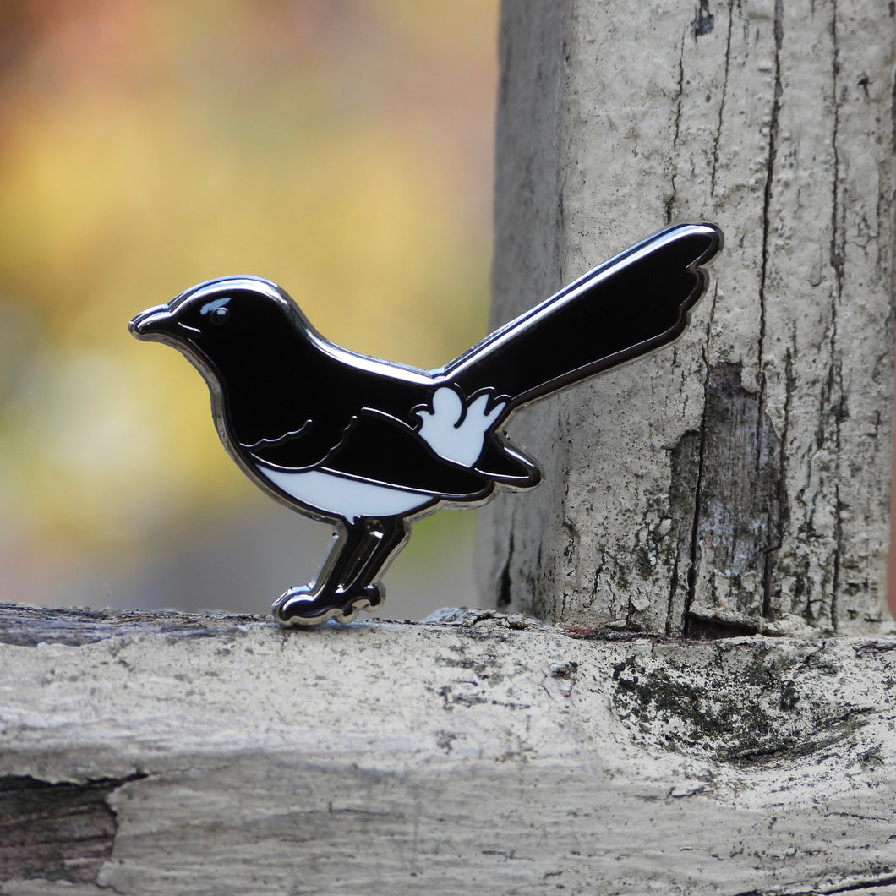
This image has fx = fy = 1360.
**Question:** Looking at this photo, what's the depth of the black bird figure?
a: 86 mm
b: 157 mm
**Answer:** a

